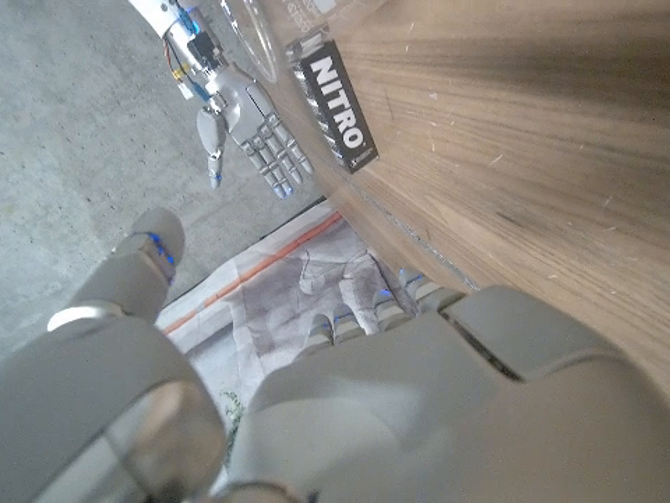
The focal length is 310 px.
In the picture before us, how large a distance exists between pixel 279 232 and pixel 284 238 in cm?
4.1

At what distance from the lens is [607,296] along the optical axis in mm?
183

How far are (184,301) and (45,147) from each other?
0.539m

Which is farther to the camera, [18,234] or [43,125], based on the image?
[18,234]

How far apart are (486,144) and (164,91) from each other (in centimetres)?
92.6

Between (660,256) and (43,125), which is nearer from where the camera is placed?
(660,256)

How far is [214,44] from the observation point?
44.2cm

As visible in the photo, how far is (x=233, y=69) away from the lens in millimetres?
474

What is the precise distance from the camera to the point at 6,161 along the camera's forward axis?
31.80 inches

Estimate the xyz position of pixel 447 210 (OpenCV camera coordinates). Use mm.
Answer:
(112, -37, 308)

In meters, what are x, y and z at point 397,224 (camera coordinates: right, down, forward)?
(0.100, -0.039, 0.498)

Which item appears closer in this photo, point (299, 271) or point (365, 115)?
point (365, 115)

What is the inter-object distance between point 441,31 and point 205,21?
15.43 inches

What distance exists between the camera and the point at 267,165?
56.3cm

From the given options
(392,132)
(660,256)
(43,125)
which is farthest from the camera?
(43,125)

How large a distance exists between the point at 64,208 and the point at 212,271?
447 millimetres

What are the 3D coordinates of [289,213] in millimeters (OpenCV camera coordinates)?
(-168, -132, 1185)

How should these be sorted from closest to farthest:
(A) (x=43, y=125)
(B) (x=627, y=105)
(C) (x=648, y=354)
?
(B) (x=627, y=105) < (C) (x=648, y=354) < (A) (x=43, y=125)

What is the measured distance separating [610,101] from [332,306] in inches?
27.31

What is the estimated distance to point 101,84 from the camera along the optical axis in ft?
2.643

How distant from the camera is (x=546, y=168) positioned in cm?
17.1

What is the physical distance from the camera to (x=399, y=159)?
1.130ft

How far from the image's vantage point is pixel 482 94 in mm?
184
